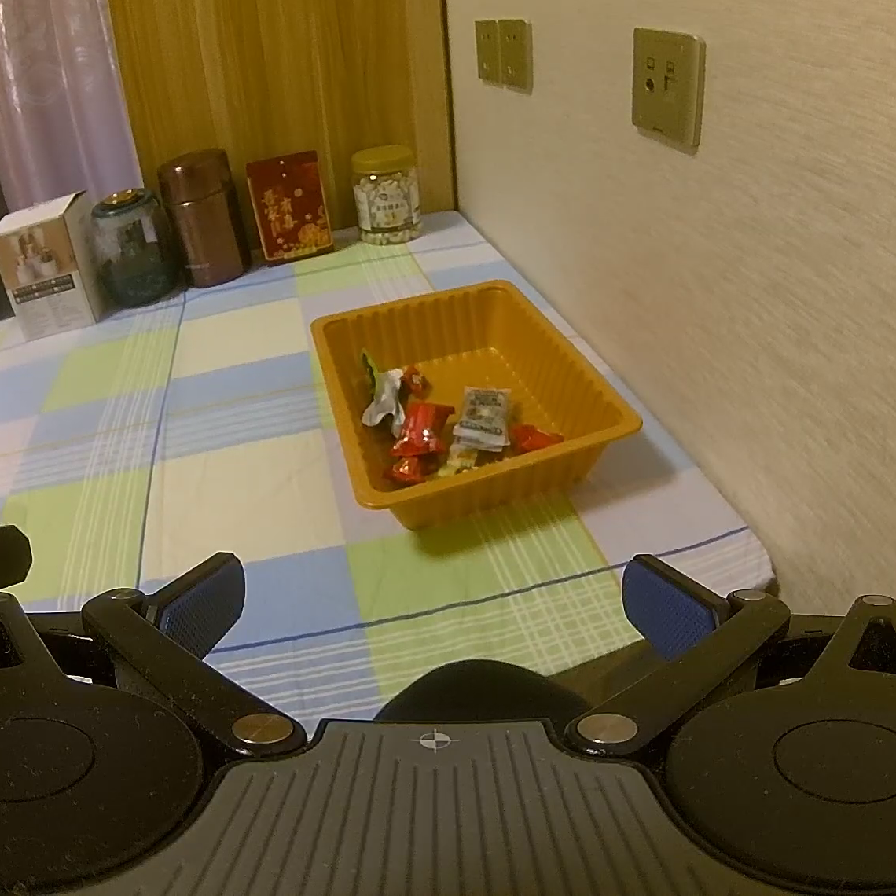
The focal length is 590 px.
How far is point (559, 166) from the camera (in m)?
0.583
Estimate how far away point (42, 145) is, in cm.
131.9
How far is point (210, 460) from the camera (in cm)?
52.2
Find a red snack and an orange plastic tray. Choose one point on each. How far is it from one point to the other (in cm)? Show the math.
Red snack: at (424, 418), depth ≈ 49.2 cm
Orange plastic tray: at (485, 333), depth ≈ 61.8 cm
Gap across the image ≈ 11.0 cm
Depth gap = 61.8 − 49.2 = 12.6 cm
Straight-line distance = √(gap across the image² + depth gap²) = √(11.0² + 12.6²) = 16.7 cm
